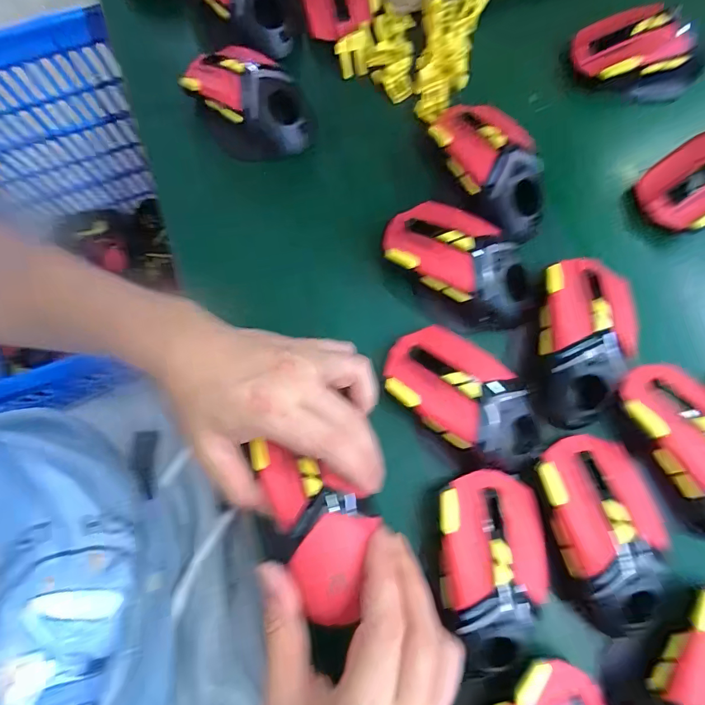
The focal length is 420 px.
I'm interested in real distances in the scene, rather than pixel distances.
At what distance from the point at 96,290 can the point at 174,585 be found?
24.1 cm

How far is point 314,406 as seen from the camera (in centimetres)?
26.0

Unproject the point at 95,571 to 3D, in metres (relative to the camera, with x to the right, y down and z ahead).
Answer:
(-0.179, 0.153, 0.296)

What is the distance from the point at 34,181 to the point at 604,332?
90.9 centimetres

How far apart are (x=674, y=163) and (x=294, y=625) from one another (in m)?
0.419

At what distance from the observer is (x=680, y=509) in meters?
0.278

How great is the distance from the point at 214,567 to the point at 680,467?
0.354 metres

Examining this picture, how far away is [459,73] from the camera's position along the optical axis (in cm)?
35.2

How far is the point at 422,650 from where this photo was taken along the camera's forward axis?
21.0 centimetres

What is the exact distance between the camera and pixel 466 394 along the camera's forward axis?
27.2 centimetres

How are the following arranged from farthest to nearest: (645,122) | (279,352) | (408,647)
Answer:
(645,122) → (279,352) → (408,647)

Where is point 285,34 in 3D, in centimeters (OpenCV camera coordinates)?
(-5.8, -27.4, 36.5)

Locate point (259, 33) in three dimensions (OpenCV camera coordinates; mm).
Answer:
(-78, -267, 354)

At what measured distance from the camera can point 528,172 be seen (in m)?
0.307

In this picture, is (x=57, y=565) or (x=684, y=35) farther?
(x=684, y=35)

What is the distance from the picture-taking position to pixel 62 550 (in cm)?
28.8

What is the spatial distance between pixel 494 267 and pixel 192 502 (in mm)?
333

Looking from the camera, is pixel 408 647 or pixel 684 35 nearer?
pixel 408 647

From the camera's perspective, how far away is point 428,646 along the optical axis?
214 mm

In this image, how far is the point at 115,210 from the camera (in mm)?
853

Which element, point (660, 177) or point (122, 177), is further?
point (122, 177)

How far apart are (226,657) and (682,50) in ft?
2.059

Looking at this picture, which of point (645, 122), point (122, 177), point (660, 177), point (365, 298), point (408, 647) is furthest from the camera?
point (122, 177)
